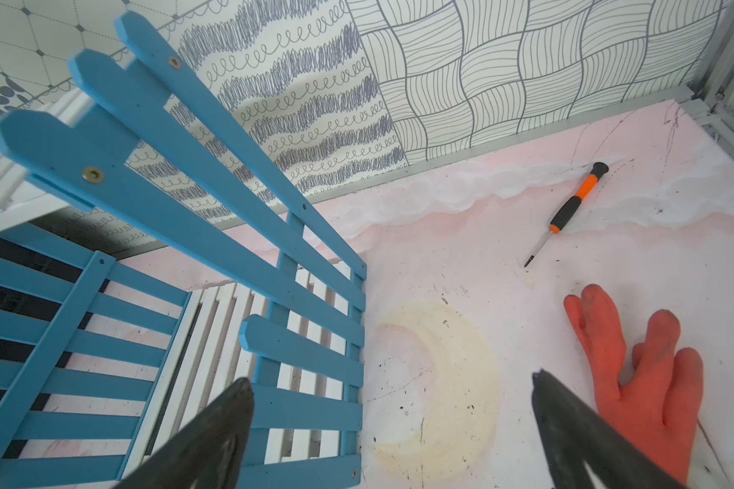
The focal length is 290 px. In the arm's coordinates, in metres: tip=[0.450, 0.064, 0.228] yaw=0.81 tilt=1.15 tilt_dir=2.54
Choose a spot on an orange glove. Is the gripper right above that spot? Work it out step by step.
Orange glove: at (652, 409)
Spot straight below the gripper: (467, 438)
Gap right in the picture ≈ 0.133 m
Gap up in the picture ≈ 0.013 m
Picture right, in the arm's axes = (cos(yaw), sin(yaw)) = (cos(0.81), sin(0.81)) = (0.689, 0.724)
Picture up, in the arm's axes = (-sin(yaw), cos(yaw)) = (-0.724, 0.689)
Move = gap right × picture right + gap up × picture up = 0.133 × (0.689, 0.724) + 0.013 × (-0.724, 0.689) = (0.082, 0.105) m
New position = tip + move = (0.450, 0.064) + (0.082, 0.105) = (0.532, 0.169) m
Length of the move = √(0.082² + 0.105²) = 0.133 m
Lined up (within 0.02 m)? 0.133 ≥ 0.02, so no
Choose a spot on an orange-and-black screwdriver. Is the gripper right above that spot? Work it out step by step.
Orange-and-black screwdriver: at (564, 214)
Spot straight below the gripper: (467, 438)
Gap right in the picture ≈ 0.135 m
Gap up in the picture ≈ 0.185 m
Picture right, in the arm's axes = (cos(yaw), sin(yaw)) = (cos(0.81), sin(0.81)) = (0.689, 0.724)
Picture up, in the arm's axes = (-sin(yaw), cos(yaw)) = (-0.724, 0.689)
Move = gap right × picture right + gap up × picture up = 0.135 × (0.689, 0.724) + 0.185 × (-0.724, 0.689) = (-0.041, 0.225) m
New position = tip + move = (0.450, 0.064) + (-0.041, 0.225) = (0.409, 0.289) m
Length of the move = √((-0.041)² + 0.225²) = 0.229 m
Lined up (within 0.02 m)? 0.229 ≥ 0.02, so no
